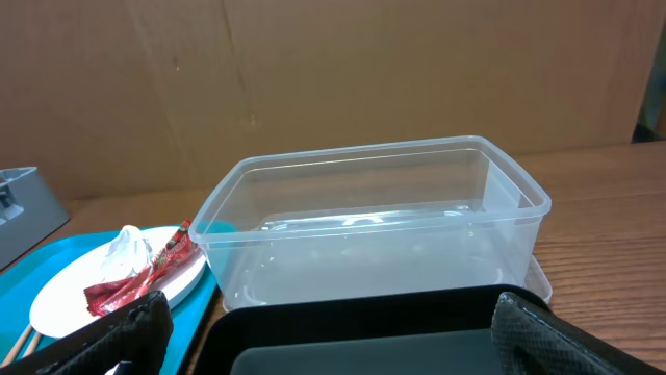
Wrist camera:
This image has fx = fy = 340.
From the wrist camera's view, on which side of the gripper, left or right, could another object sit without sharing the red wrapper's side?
right
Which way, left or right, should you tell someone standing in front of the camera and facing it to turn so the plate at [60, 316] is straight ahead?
right
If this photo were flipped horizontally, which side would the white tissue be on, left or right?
right
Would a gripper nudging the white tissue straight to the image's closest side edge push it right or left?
left
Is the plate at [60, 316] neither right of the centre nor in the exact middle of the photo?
yes
